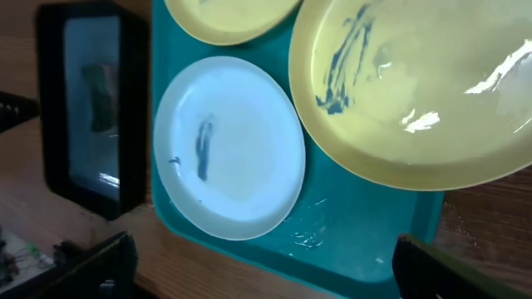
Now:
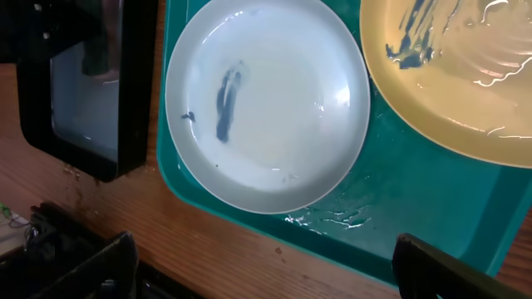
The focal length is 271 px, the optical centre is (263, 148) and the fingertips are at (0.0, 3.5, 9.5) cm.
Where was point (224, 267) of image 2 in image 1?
[213, 292]
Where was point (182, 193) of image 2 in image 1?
[174, 226]
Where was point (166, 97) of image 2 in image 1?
[155, 145]
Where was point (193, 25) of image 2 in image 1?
[172, 87]
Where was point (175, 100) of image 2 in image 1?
[163, 148]
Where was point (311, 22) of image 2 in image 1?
[259, 82]
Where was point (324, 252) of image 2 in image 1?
[291, 272]
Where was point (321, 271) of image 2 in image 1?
[292, 290]
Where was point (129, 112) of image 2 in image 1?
[126, 160]
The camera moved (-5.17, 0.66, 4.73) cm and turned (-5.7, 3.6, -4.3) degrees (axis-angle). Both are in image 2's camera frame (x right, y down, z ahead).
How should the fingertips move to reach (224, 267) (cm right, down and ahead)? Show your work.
Same point in image 1: (213, 292)
Lens distortion: small
With the camera's turn undone = (213, 292) rotated by (5.7, -3.6, 4.3) degrees = (188, 256)
Disparity in x = 188 − 224 = -36 px
Pixels from centre = 188 − 263 = -75 px
Depth = (focal length × move right − pixels from centre × move ahead) ÷ disparity = (271 × (-5.17) − (-75) × 4.73) ÷ (-36) = (-1401.07 − (-354.75)) ÷ (-36) = -1046.32 ÷ (-36) = 29.1 cm
Right of the camera ≈ -4.3 cm
Down from the camera ≈ 12.9 cm
From the fingertips = (right, down, depth) − fingertips = (-4.3, 12.9, 29.1) − (0.0, 3.5, 9.5) = (-4.3, 9.4, 19.6) cm
Is that point where the fingertips would close? no
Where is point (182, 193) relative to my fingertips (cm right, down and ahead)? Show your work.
Same point in image 1: (174, 226)
Lens distortion: small
With the camera's turn undone = (174, 226) rotated by (5.7, -3.6, 4.3) degrees = (152, 192)
Disparity in x = 152 − 182 = -30 px
Pixels from centre = 152 − 263 = -111 px
Depth = (focal length × move right − pixels from centre × move ahead) ÷ disparity = (271 × (-5.17) − (-111) × 4.73) ÷ (-30) = (-1401.07 − (-525.03)) ÷ (-30) = -876.04 ÷ (-30) = 29.2 cm
Right of the camera = (x − centre x) × depth ÷ focal length = (182 − 263) × 29.2 ÷ 271 = -8.7 cm
Down from the camera = (y − centre y) × depth ÷ focal length = (193 − 148) × 29.2 ÷ 271 = 4.8 cm
From the fingertips = (right, down, depth) − fingertips = (-8.7, 4.8, 29.2) − (0.0, 3.5, 9.5) = (-8.7, 1.3, 19.7) cm
Is that point where the fingertips would close? no
